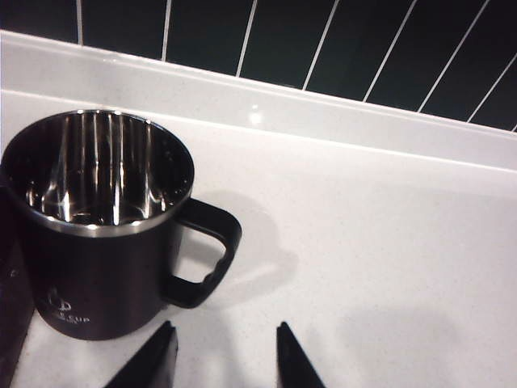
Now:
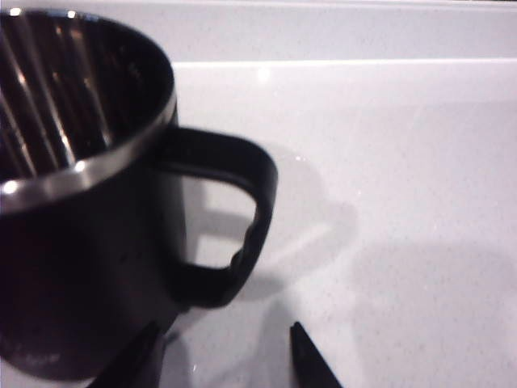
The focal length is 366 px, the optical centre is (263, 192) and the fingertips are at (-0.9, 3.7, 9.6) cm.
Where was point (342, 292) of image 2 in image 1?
[275, 314]
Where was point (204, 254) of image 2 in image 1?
[184, 270]
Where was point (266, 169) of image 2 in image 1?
[235, 230]
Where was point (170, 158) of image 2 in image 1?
[184, 217]
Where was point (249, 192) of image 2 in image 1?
[223, 242]
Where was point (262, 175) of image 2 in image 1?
[232, 233]
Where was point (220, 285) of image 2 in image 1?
[193, 292]
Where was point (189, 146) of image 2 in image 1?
[196, 212]
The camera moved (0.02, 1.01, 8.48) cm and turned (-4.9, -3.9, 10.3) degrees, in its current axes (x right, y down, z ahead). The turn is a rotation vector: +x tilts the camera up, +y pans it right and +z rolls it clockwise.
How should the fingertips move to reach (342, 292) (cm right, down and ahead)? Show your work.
Match in image 1: (275, 314)
Lens distortion: small
Corrected for the turn = (275, 314) rotated by (4.9, 3.9, -10.3) degrees = (318, 275)
Shift in x = 318 - 342 = -24 px
Pixels from centre = 318 - 263 = 55 px
Depth = (focal length * move right - pixels from centre * move ahead) / shift = (366 * 0.02 - 55 * 8.48) / (-24) = (7.32 - 466.4) / (-24) = -459.08 / (-24) = 19.1 cm
Right of the camera = (x - centre x) * depth / focal length = (342 - 263) * 19.1 / 366 = 4.1 cm
Down from the camera = (y - centre y) * depth / focal length = (292 - 192) * 19.1 / 366 = 5.2 cm
Offset = (right, down, depth) - fingertips = (4.1, 5.2, 19.1) - (-0.9, 3.7, 9.6) = (5.0, 1.5, 9.5) cm
Would closing now pinch that exact spot? no
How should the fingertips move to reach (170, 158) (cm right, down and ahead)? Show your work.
Match in image 1: (184, 217)
Lens distortion: small
Corrected for the turn = (184, 217) rotated by (4.9, 3.9, -10.3) degrees = (213, 197)
Shift in x = 213 - 170 = 43 px
Pixels from centre = 213 - 263 = -50 px
Depth = (focal length * move right - pixels from centre * move ahead) / shift = (366 * 0.02 - (-50) * 8.48) / 43 = (7.32 - (-424)) / 43 = 431.32 / 43 = 10.0 cm
Right of the camera = (x - centre x) * depth / focal length = (170 - 263) * 10.0 / 366 = -2.5 cm
Down from the camera = (y - centre y) * depth / focal length = (158 - 192) * 10.0 / 366 = -0.9 cm
Offset = (right, down, depth) - fingertips = (-2.5, -0.9, 10.0) - (-0.9, 3.7, 9.6) = (-1.6, -4.6, 0.4) cm
Would closing now pinch that exact spot? no
